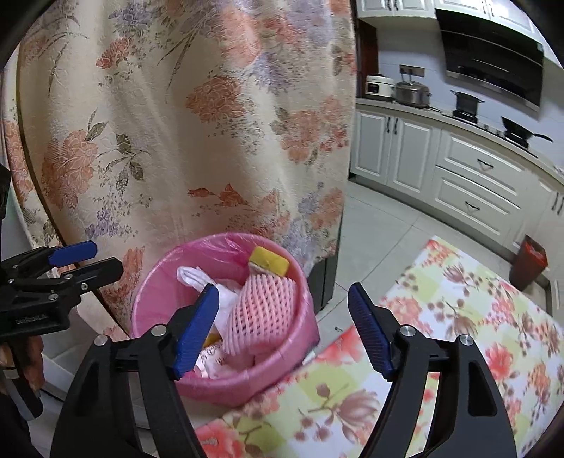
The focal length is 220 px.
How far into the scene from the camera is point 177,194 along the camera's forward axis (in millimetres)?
306

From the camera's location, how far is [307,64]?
314 mm

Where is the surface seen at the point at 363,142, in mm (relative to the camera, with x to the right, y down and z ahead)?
(668, -757, 1624)

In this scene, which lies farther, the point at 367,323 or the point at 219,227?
the point at 219,227

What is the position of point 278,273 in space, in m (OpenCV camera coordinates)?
(-0.006, 0.051, 0.272)

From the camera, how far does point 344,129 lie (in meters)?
0.46

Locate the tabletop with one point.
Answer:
(493, 317)

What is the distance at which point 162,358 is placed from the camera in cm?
6.0

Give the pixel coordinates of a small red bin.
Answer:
(531,262)

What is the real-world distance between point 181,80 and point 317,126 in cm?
28.2

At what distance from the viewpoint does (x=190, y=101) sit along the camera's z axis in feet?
0.79

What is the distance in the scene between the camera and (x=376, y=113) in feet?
4.56

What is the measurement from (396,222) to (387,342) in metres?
1.55

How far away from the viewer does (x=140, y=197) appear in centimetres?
26.7

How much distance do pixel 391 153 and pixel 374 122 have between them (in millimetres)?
274

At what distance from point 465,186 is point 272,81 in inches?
58.66

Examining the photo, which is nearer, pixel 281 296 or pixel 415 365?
pixel 415 365

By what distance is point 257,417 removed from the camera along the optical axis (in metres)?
0.18

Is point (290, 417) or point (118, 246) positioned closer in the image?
point (290, 417)
